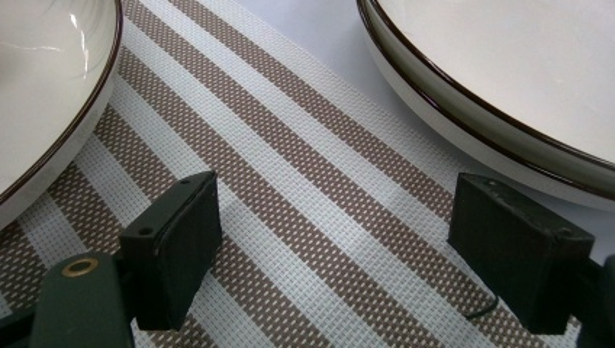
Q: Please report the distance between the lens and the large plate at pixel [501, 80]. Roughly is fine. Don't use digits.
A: thirteen centimetres
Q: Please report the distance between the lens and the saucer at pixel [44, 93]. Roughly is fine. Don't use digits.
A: twelve centimetres
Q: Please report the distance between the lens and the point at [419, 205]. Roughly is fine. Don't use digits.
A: eleven centimetres
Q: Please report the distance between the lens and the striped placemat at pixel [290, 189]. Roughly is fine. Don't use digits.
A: eleven centimetres
